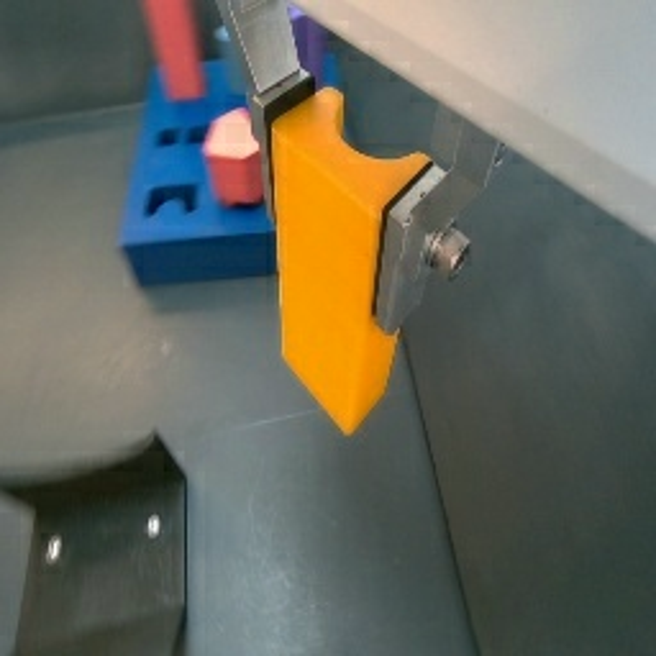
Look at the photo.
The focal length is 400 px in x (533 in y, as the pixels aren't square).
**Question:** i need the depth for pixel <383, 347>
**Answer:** approximately 6.3 in

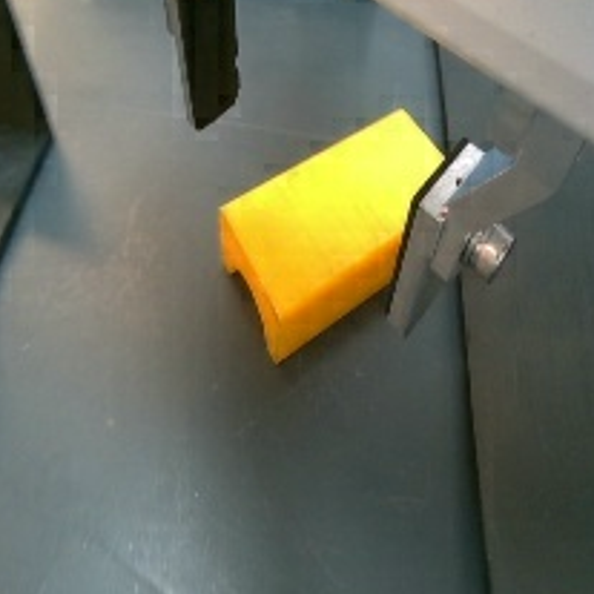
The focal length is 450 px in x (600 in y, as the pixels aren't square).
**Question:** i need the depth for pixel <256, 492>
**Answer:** approximately 6.4 in

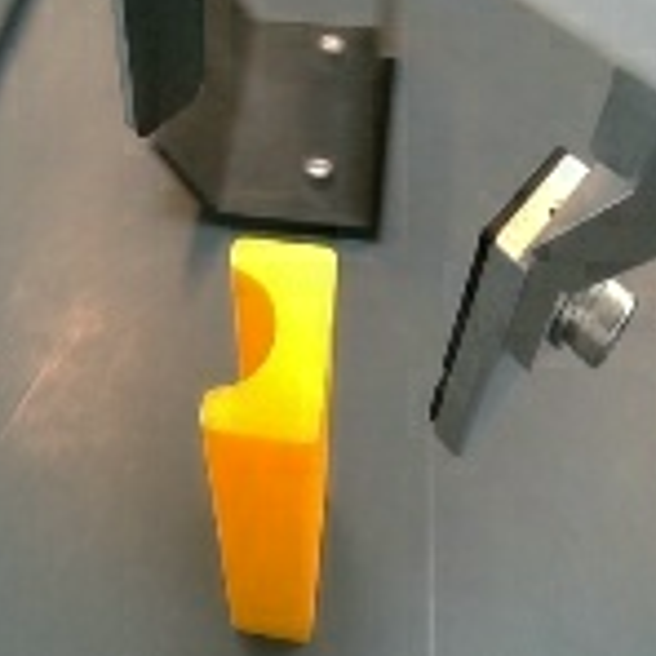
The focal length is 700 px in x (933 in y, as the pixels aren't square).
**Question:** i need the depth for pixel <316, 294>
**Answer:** approximately 7.2 in

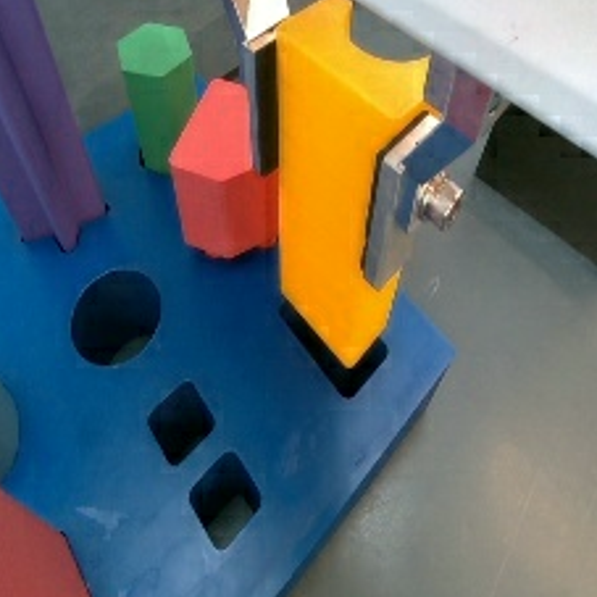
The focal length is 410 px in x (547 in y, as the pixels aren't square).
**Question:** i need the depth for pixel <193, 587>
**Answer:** approximately 6.1 in

